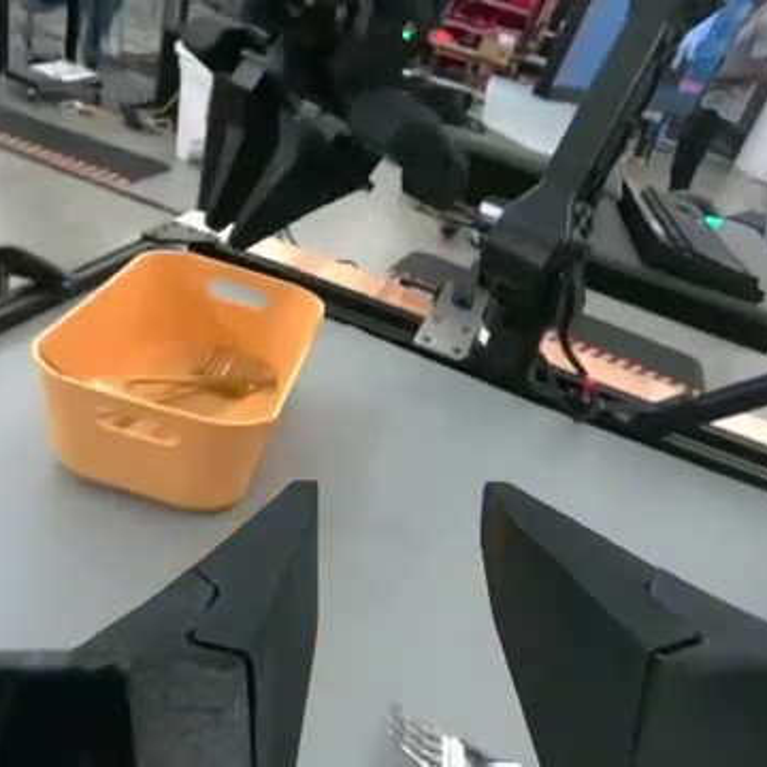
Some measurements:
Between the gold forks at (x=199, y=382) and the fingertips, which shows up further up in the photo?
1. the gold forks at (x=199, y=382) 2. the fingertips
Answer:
1.
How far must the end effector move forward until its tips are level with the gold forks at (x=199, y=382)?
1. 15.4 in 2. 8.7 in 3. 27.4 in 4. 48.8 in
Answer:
1.
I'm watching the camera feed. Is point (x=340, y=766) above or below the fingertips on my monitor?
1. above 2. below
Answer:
2.
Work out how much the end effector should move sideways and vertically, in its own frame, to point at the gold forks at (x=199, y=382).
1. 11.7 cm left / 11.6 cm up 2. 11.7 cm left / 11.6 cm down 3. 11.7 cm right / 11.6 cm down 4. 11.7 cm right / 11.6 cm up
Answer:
2.
